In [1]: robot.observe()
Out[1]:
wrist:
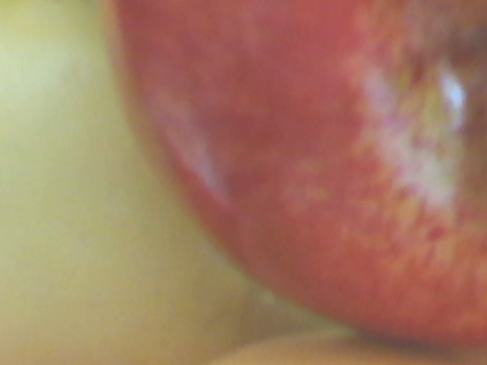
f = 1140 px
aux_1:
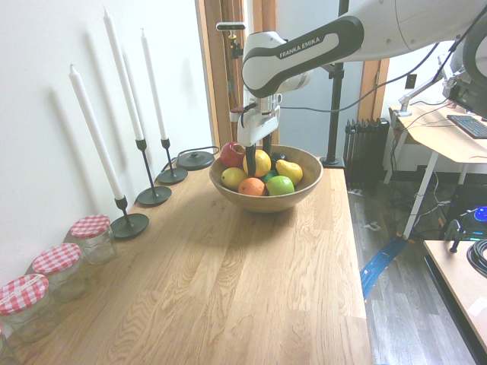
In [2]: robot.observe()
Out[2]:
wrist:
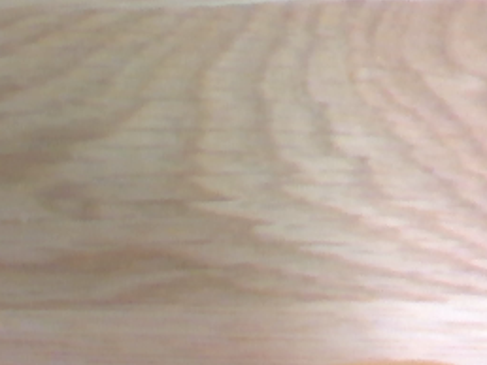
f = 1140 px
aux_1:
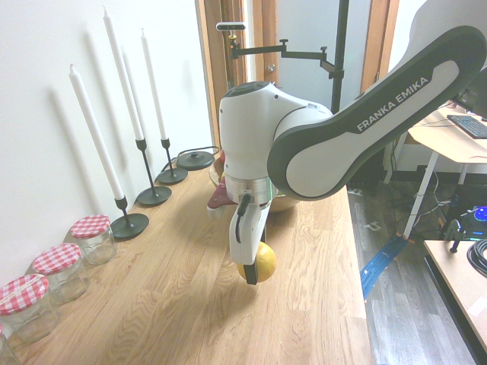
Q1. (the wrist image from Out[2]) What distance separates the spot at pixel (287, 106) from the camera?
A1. Approximately 7.3 inches

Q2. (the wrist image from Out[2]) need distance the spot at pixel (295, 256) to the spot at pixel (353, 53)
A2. Approximately 1.3 inches

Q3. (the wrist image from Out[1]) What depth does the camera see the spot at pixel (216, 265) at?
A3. Approximately 5.4 inches

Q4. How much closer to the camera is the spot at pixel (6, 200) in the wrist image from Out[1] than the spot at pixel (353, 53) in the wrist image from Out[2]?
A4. 2.1 inches

